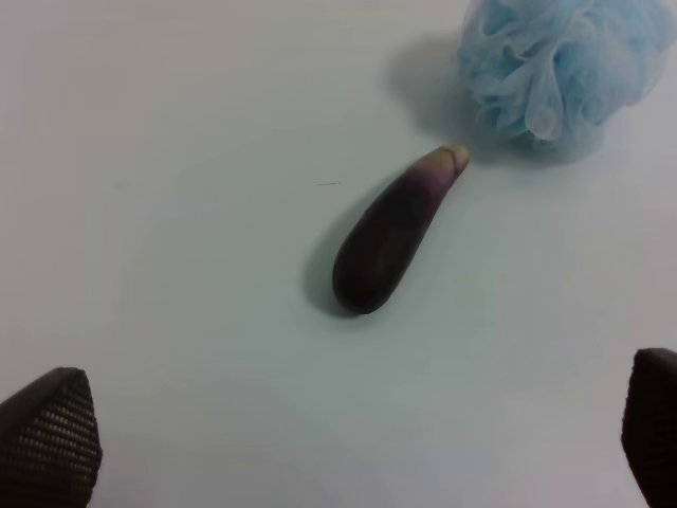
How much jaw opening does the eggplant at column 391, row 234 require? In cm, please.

3.9cm

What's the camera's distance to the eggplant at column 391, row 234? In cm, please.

38.7cm

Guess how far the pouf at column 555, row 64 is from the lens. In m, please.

0.406m

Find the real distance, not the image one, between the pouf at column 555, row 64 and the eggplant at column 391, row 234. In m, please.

0.150m

